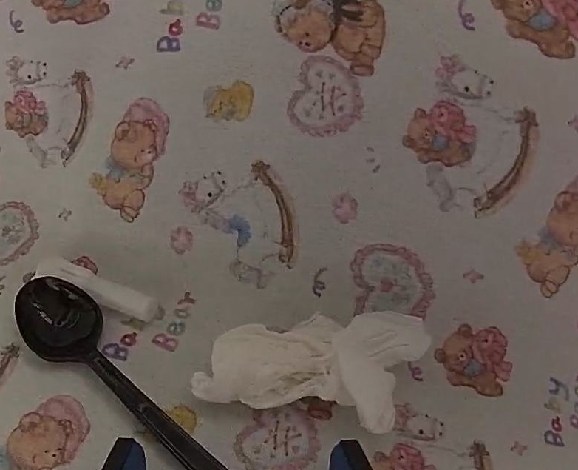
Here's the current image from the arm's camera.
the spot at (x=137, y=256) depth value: 0.177 m.
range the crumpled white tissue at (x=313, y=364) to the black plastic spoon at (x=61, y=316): 0.085 m.
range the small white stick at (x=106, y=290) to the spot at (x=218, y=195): 0.055 m.
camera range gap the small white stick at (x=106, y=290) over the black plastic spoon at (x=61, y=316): 0.022 m.
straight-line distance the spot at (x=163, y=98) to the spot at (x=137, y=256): 0.065 m.
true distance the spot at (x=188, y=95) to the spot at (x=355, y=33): 0.065 m.
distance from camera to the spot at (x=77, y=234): 0.181 m.
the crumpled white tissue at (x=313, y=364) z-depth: 0.136 m.
